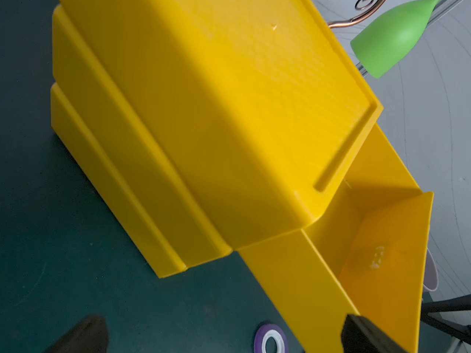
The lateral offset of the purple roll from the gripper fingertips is 6 cm to the right.
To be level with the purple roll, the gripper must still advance 15 cm.
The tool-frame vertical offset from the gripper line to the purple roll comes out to 22 cm down.
